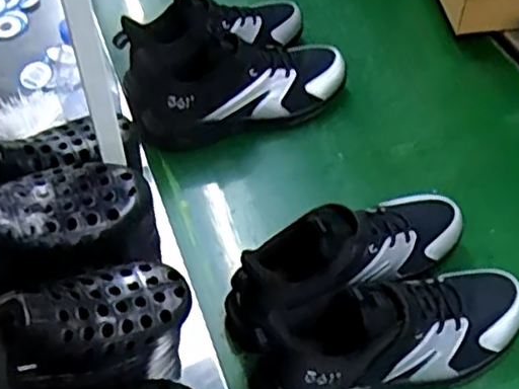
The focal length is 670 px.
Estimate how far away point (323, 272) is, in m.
0.663
